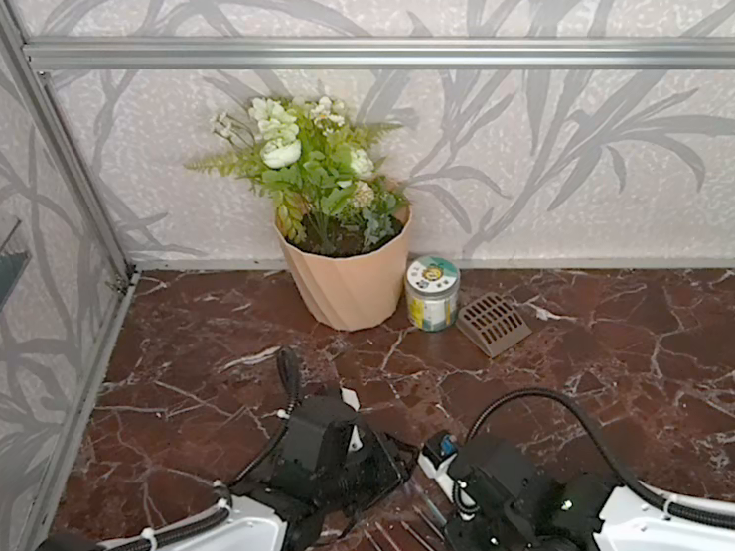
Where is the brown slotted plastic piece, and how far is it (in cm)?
(493, 324), 112.4 cm
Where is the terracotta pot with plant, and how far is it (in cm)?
(343, 227), 105.9 cm
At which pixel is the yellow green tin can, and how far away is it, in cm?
(432, 283), 109.2 cm
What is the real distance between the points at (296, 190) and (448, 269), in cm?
25.6
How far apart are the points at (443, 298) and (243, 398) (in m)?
0.329
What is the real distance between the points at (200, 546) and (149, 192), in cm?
77.0
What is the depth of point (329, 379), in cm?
108.9
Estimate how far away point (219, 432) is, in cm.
103.7
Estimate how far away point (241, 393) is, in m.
1.071
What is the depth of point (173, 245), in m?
1.243
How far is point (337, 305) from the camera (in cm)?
107.9
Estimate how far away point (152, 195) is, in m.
1.161
